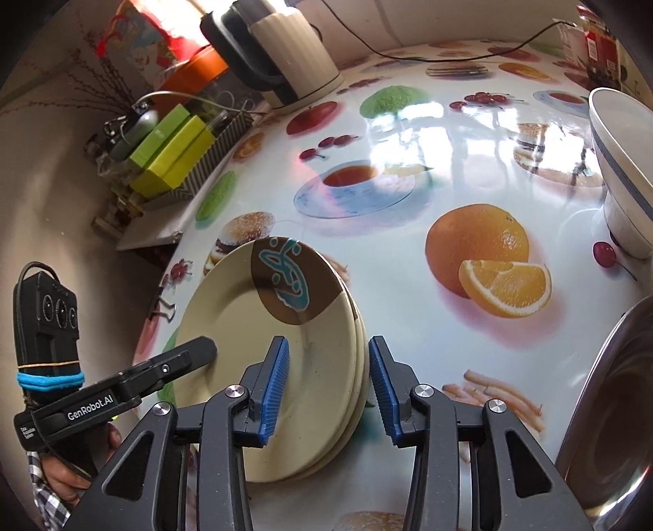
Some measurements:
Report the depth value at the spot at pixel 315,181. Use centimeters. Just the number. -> 22.3
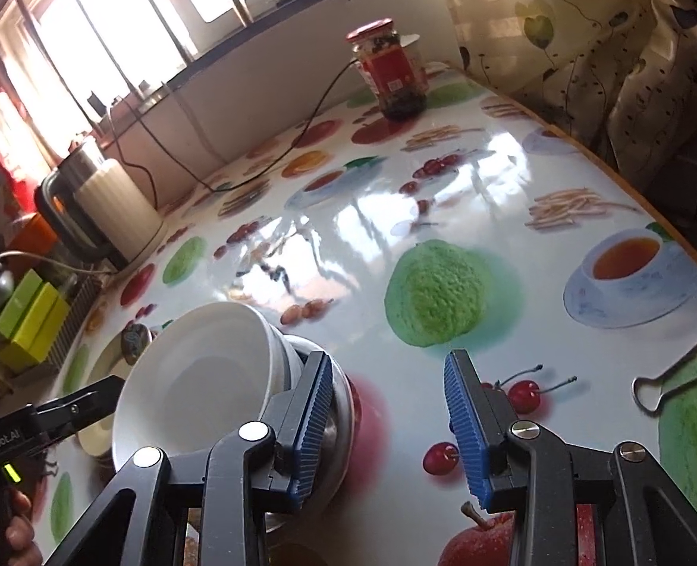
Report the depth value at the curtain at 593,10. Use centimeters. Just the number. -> 32.1
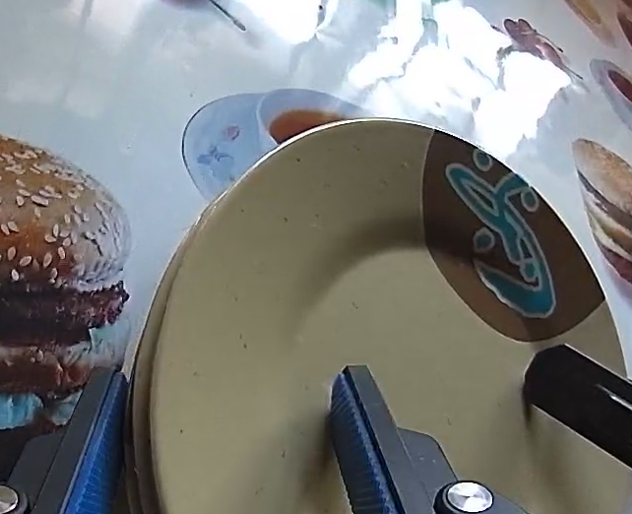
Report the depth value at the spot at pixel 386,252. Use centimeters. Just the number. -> 15.0
